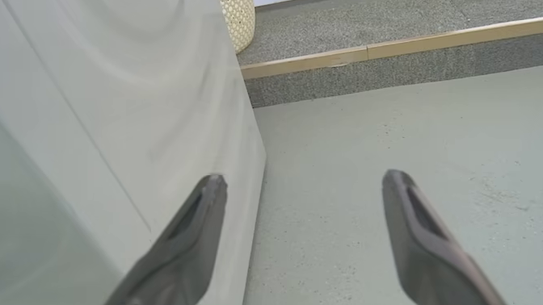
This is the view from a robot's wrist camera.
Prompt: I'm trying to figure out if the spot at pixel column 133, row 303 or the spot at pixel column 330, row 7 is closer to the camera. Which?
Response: spot at pixel column 133, row 303

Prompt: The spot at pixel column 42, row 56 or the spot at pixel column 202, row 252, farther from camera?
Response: spot at pixel column 42, row 56

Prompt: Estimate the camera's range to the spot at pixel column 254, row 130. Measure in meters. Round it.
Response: 0.75

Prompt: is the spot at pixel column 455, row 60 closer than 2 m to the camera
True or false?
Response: True

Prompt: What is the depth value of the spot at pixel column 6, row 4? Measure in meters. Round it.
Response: 0.23

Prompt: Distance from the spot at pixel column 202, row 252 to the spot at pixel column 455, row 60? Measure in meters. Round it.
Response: 0.94

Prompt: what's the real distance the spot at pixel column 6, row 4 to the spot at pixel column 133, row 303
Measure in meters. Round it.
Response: 0.23

